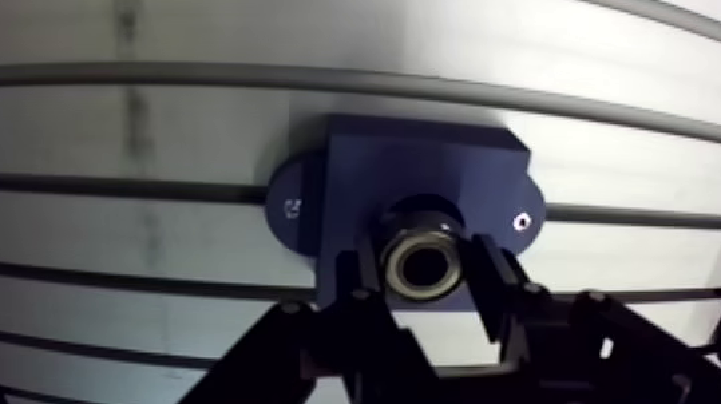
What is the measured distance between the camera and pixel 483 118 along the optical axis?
201mm

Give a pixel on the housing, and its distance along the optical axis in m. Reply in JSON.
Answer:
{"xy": [432, 169], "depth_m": 0.183}

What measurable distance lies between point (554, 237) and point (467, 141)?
80 mm

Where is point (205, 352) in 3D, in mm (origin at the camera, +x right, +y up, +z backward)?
(-78, -77, -246)

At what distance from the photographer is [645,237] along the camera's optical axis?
238 millimetres

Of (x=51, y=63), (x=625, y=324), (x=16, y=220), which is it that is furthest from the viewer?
(x=16, y=220)

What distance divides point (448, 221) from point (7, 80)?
0.19 m

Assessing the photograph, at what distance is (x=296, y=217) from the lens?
0.20 m

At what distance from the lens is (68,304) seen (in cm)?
22.6

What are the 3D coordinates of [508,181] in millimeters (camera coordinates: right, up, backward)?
(56, 8, -188)

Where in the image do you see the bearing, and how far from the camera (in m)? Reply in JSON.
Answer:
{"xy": [423, 260], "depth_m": 0.179}

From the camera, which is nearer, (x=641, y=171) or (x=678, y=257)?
(x=641, y=171)

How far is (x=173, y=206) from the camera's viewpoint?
20.7 cm

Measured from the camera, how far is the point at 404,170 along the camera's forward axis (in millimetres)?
182

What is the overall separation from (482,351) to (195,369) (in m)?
0.15

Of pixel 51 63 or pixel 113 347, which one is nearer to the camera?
pixel 51 63

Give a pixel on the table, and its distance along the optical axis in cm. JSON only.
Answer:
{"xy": [171, 111], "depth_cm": 18.7}

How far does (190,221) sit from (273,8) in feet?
0.31

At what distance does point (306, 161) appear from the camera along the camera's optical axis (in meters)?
0.19

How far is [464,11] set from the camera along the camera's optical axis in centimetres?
18.0
